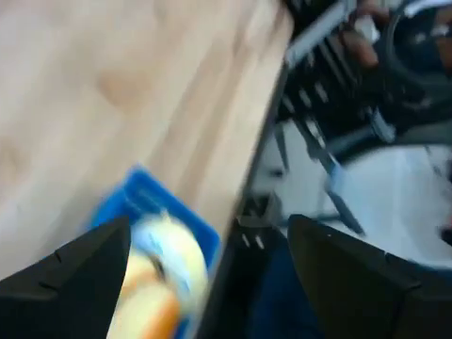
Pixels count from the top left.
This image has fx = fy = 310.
### State the lateral offset of the pale yellow bun seen at (147, 312) with respect to the gripper tips. (Unit: centimeters) Tell me briefly.
Best guess: 3.4 cm left.

### how far sideways is the blue basket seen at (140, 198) from the tool tip
(Unit: centimeters) Tell me briefly.
About 4.7 cm left.

### Please report the distance between the lens and the pale yellow bun seen at (147, 312). (Unit: centimeters) Tell me briefly.
19.4 cm or so.

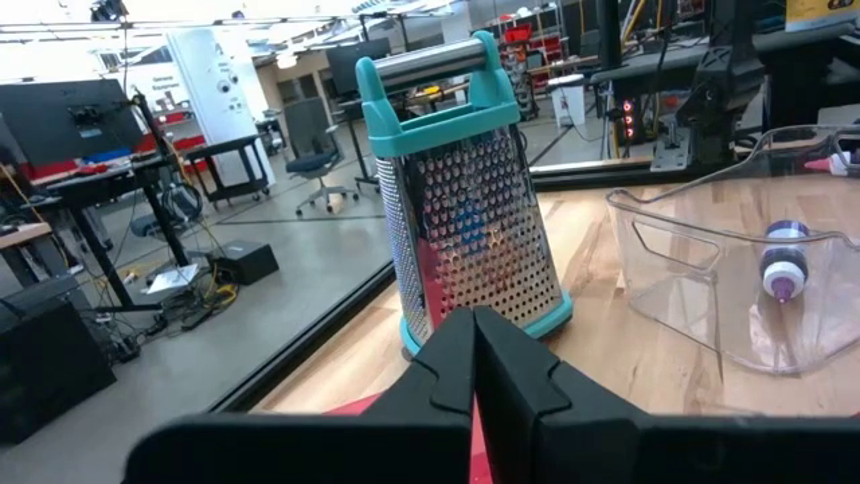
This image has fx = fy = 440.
### Please report the distance between the lens and the perforated metal grater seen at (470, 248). (Unit: centimeters) Tell me briefly.
33.4 cm or so.

